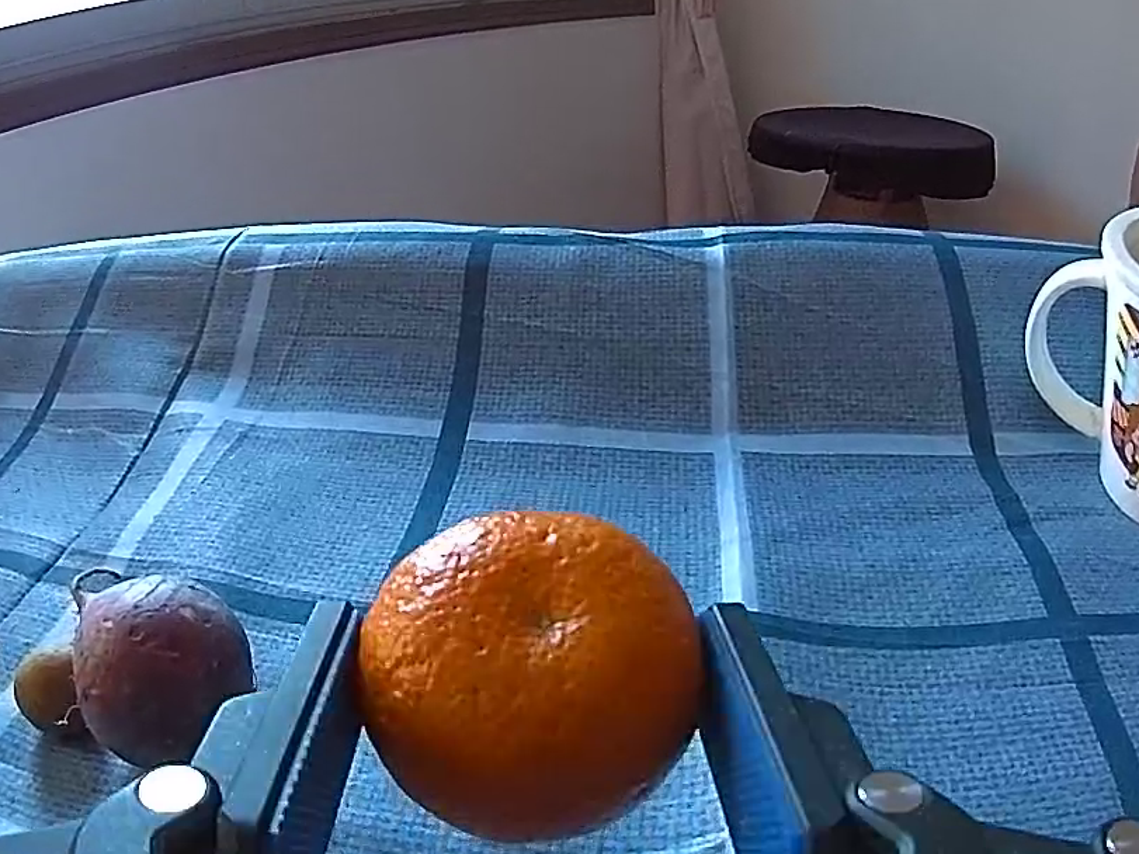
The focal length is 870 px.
the location of the small tan fruit at <45, 687> relative to the round purple passion fruit at <160, 670>, in camera left/right, up/down, forward/back: 4.8 centimetres left, 1.7 centimetres down and 2.3 centimetres forward
In the photo, the small tan fruit at <45, 687> appears, relative to the orange at <532, 677>, more to the left.
depth from camera, the round purple passion fruit at <160, 670> vs the orange at <532, 677>: farther
